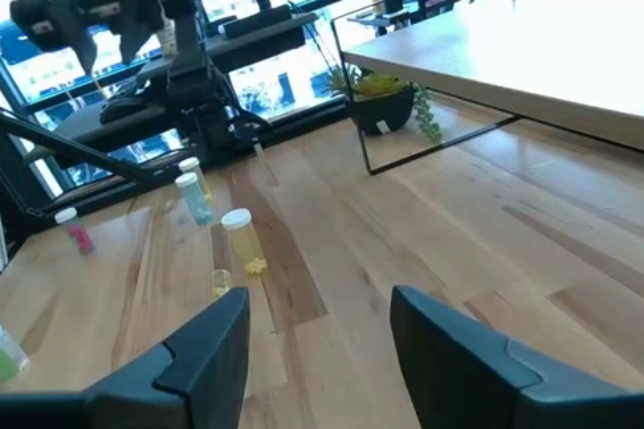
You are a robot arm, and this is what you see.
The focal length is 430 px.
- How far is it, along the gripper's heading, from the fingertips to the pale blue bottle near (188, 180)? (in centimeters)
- 42.2 centimeters
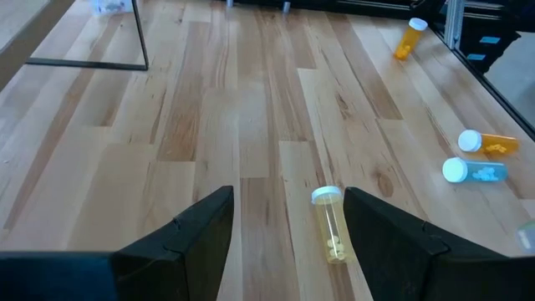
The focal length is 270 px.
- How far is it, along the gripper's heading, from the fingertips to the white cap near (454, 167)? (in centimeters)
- 17.3 centimeters
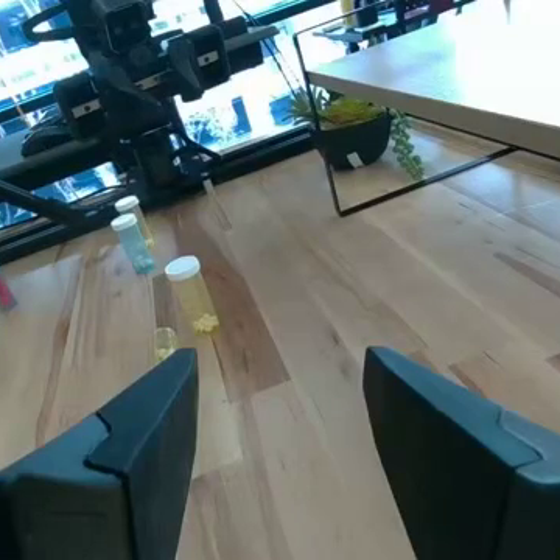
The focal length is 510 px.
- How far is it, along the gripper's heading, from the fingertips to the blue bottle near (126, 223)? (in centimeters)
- 42.2 centimeters
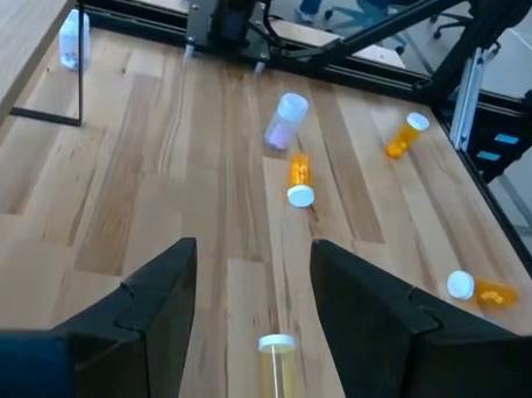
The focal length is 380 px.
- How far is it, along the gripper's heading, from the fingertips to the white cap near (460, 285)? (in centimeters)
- 21.7 centimeters
